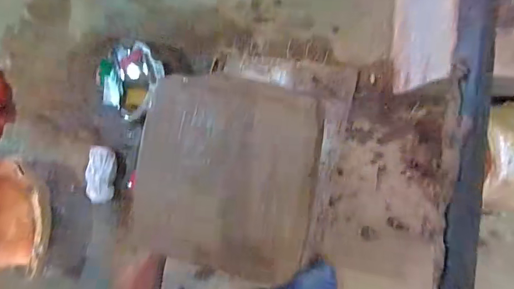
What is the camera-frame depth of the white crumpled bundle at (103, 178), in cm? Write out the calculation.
Opposite edges: (105, 146), (97, 204)
True size parallel to the image plane ≈ 17.9 cm
Apparent size = sqrt((105 - 97)^2 + (204 - 146)^2) = 59 px
Focal length ≈ 360 px
Distance = focal length * true size / apparent size = 360 * 17.9 / 59 = 109.2 cm
